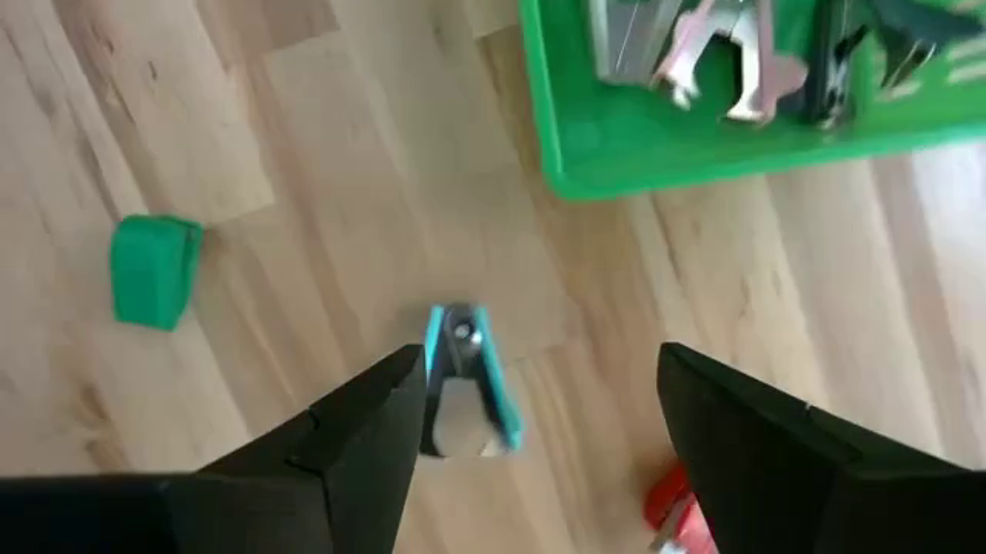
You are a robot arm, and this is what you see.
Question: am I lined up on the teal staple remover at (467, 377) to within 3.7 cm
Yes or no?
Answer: No

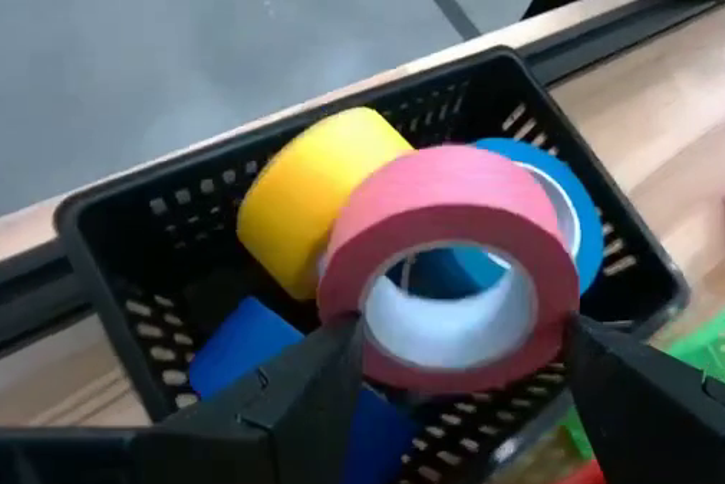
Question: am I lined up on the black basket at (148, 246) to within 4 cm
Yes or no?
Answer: No

